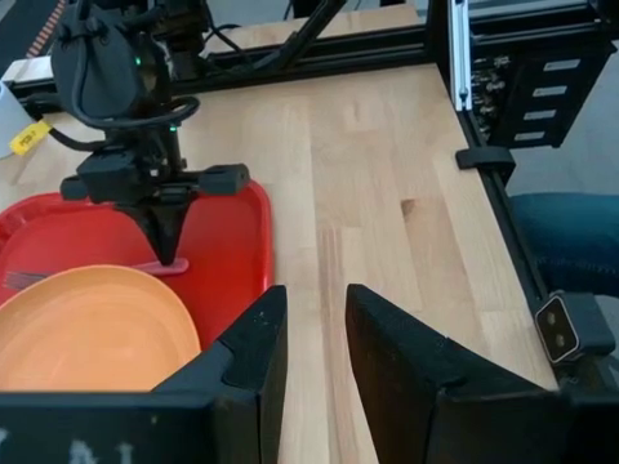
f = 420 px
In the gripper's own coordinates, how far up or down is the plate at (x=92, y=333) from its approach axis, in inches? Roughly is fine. Down by 7in.
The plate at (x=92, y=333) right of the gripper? Nope.
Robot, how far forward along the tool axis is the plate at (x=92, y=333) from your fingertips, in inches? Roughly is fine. Approx. 10in.
